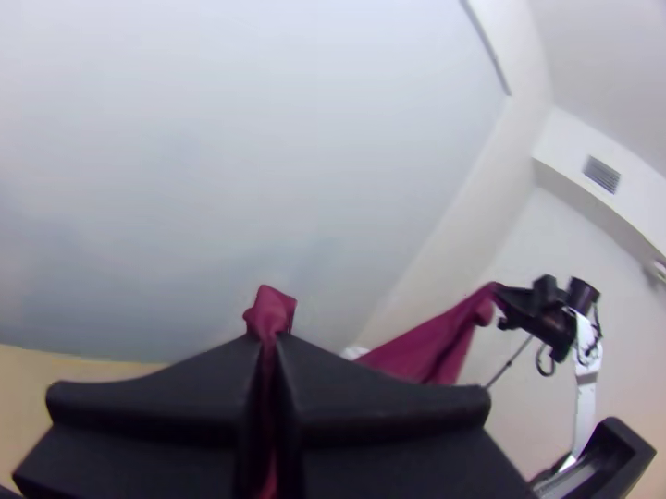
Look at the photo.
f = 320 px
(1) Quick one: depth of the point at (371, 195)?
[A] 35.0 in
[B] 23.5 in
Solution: A
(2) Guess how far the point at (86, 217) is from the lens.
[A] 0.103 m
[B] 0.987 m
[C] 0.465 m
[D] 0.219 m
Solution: C
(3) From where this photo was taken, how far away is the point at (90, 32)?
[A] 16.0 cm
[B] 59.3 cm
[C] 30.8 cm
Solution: C
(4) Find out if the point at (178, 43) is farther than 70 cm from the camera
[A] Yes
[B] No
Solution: B
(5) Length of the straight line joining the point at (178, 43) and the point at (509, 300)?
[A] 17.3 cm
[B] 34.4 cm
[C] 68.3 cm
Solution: C
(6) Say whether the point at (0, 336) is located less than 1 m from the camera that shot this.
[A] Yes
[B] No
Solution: A
